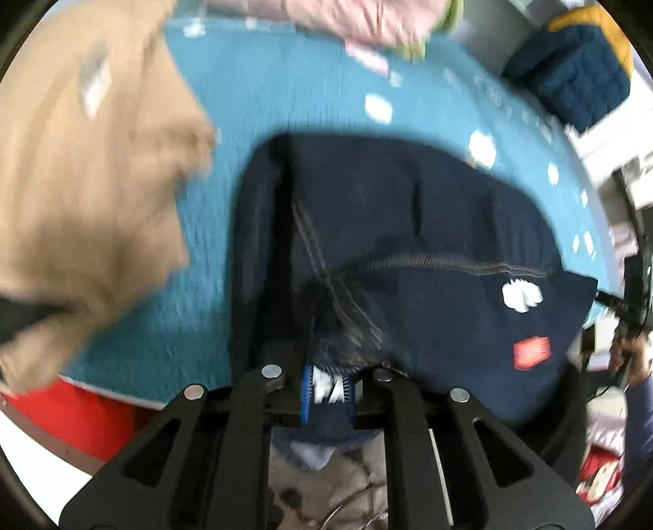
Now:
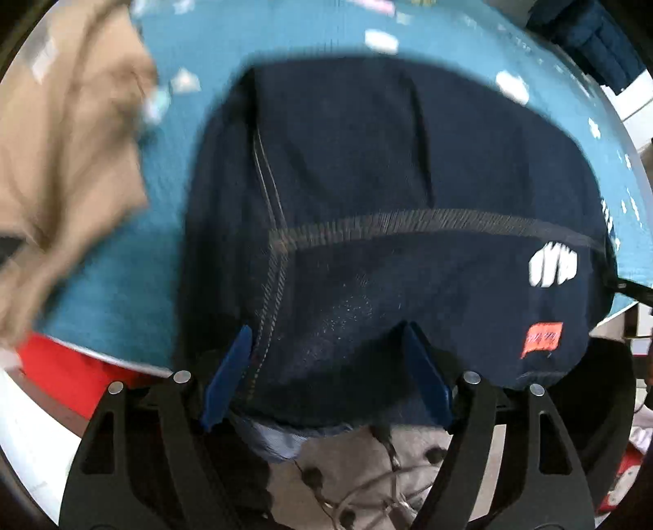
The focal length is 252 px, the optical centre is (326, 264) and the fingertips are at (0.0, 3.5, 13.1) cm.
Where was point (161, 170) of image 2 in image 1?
[197, 227]
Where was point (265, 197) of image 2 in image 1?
[308, 251]
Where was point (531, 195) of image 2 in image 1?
[499, 243]
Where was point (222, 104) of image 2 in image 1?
[252, 165]
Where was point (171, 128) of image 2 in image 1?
[201, 184]
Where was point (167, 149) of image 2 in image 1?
[199, 205]
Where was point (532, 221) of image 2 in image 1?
[501, 262]
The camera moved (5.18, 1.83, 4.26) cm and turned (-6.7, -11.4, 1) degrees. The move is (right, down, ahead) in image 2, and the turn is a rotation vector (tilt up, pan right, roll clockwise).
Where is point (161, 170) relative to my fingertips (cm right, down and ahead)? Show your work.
Match in image 1: (197, 227)
Lens distortion: too large to triangulate
Depth ~ 14.0 cm
Right of the camera ~ -11.7 cm
Down from the camera ~ -6.6 cm
Offset = (right, down, depth) - fingertips = (-11.7, -6.6, 14.0) - (0.0, 3.5, 13.1) = (-11.7, -10.1, 0.9) cm
Would the fingertips close on that exact spot? no
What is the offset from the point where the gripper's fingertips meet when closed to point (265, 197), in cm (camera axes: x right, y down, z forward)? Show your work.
Match in image 1: (308, 251)
Lens distortion: small
With the camera's turn undone = (308, 251) rotated by (6.7, 11.4, -1) degrees = (358, 221)
Disparity in x = 358 - 265 = 93 px
Pixels from centre = 358 - 326 = 32 px
Depth = (focal length * move right - pixels from centre * move ahead) / disparity = (252 * 5.18 - 32 * 4.26) / 93 = (1305.36 - 136.32) / 93 = 1169.04 / 93 = 12.6 cm
Right of the camera ~ -3.2 cm
Down from the camera ~ -3.5 cm
Offset = (right, down, depth) - fingertips = (-3.2, -3.5, 12.6) - (0.0, 3.5, 13.1) = (-3.2, -7.0, -0.5) cm
Would the fingertips close on that exact spot? no
